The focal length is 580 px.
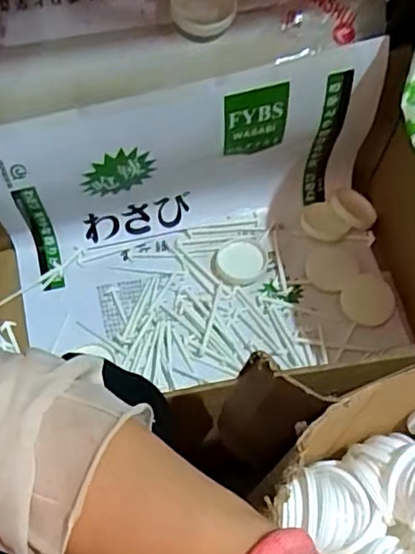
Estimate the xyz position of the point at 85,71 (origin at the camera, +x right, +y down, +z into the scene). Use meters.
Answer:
(-0.153, -0.242, 0.771)

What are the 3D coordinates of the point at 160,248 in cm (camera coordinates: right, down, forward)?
(-8.1, -3.9, 98.6)

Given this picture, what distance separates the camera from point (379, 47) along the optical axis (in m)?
0.886

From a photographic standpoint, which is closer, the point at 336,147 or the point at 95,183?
the point at 95,183

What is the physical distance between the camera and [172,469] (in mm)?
286

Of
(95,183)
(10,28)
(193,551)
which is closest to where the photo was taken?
(193,551)

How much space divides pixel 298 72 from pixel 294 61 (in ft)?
0.056

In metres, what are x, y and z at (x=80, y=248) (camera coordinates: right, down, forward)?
(-0.210, -0.040, 0.963)

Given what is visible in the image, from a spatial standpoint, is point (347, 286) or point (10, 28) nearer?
point (10, 28)

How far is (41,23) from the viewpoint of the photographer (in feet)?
2.509

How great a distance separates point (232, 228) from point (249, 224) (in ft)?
0.095

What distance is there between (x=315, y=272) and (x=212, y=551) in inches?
29.51

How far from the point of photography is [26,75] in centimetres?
75.1

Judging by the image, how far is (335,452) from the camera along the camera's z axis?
0.555 meters

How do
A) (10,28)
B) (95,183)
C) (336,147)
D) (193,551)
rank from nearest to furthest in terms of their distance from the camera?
(193,551) < (10,28) < (95,183) < (336,147)

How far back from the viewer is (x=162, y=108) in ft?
2.657

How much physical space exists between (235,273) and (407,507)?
1.765 ft

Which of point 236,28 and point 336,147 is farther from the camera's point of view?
point 336,147

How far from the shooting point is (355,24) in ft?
2.808

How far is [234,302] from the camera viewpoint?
93.9 cm

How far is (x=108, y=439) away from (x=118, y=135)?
593 mm

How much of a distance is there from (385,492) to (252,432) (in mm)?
128

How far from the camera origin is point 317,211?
3.360 ft
